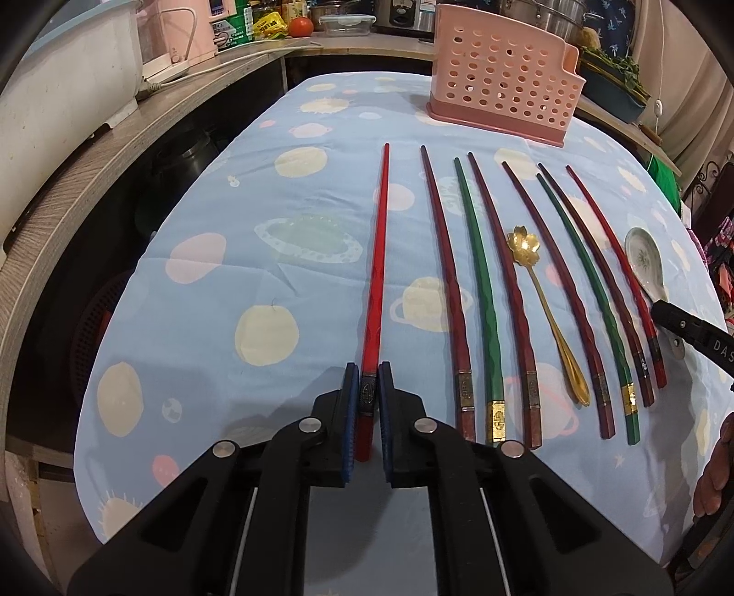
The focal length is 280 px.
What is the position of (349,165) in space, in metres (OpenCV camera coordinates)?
(-0.015, -0.107, 0.211)

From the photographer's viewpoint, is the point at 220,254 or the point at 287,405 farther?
the point at 220,254

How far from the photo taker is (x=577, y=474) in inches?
3.73

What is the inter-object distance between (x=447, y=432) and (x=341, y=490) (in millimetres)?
64

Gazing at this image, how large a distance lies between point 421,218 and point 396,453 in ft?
0.490

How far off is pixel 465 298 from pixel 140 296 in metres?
0.211

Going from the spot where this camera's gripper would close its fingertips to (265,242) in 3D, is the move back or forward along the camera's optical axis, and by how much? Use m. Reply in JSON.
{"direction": "forward", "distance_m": 0.038}

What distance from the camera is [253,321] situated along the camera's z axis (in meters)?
0.140

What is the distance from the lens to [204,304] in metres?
0.145

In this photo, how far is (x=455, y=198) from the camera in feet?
0.630

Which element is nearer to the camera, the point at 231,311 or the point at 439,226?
the point at 231,311

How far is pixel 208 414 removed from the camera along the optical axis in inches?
4.49

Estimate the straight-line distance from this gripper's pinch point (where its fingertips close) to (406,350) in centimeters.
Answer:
2.1

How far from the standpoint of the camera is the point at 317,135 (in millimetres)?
241

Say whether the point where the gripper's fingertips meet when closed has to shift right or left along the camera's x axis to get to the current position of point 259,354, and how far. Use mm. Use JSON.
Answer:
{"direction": "left", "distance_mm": 54}

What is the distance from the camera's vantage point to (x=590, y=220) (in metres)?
0.188

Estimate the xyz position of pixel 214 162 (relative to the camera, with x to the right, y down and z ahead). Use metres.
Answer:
(-0.151, -0.133, 0.226)

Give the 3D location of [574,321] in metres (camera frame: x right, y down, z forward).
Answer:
(0.128, 0.015, 0.141)

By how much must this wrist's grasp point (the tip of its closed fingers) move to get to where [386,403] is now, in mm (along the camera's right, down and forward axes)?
(6, 0, -43)

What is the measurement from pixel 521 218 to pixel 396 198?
9.6 centimetres

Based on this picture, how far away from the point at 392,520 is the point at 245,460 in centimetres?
7.4

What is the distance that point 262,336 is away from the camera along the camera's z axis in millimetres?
136

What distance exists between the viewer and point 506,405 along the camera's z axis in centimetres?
11.8

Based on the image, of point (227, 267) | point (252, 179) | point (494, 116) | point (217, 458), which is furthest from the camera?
point (494, 116)

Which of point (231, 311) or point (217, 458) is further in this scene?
point (231, 311)

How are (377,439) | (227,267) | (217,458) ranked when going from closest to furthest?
(217,458)
(377,439)
(227,267)

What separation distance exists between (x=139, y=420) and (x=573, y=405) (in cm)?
23.9
